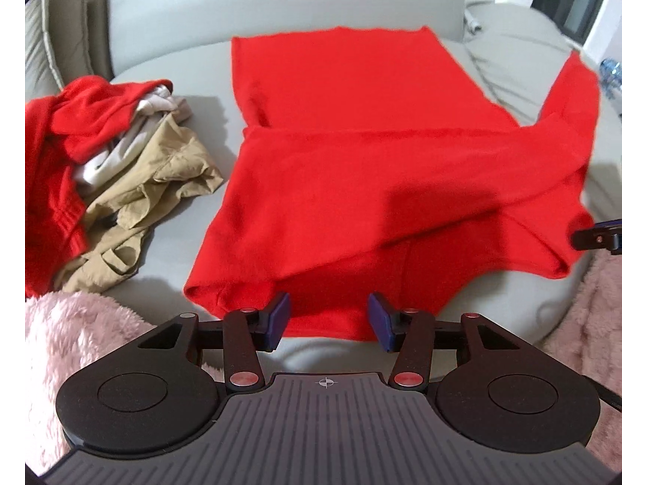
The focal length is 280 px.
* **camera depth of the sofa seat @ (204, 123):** 0.298 m.
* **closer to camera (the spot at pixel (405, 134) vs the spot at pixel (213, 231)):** The spot at pixel (213, 231).
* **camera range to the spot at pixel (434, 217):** 0.194 m.
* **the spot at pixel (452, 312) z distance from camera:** 0.169 m.
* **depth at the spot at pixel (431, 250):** 0.184 m.
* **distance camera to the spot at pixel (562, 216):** 0.205 m.
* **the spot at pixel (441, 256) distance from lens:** 0.182 m.
